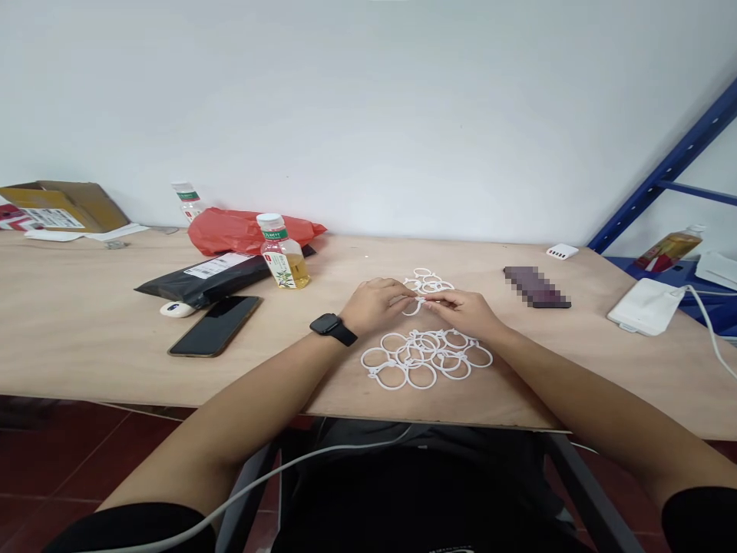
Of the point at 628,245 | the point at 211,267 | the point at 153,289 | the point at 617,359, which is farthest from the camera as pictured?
the point at 628,245

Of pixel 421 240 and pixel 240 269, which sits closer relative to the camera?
pixel 240 269

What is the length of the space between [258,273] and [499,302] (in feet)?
1.712

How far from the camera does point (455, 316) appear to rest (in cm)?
35.0

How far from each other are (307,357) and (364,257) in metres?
0.390

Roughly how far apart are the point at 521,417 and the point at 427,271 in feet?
1.248

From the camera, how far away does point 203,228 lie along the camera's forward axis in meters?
0.587

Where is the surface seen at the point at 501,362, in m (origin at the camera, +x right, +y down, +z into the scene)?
(0.207, 0.177, 0.353)

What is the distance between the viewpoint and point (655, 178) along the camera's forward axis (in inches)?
20.43

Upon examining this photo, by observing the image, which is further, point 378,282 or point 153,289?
point 153,289

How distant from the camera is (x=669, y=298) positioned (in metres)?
0.382

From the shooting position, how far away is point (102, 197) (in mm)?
760

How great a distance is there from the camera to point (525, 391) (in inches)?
12.29

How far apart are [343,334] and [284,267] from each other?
0.226 m

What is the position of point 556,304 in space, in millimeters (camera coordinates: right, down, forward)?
(383, 76, 454)

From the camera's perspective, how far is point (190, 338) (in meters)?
0.419

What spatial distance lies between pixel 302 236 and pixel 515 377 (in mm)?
582

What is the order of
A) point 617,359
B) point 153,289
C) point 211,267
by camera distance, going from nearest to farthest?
point 617,359, point 153,289, point 211,267

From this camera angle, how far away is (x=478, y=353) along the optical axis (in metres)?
0.367

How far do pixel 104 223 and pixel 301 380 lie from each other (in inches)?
37.38

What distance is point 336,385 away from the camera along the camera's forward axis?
0.341 m

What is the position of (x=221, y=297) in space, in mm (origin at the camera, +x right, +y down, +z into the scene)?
(-290, 56, 501)
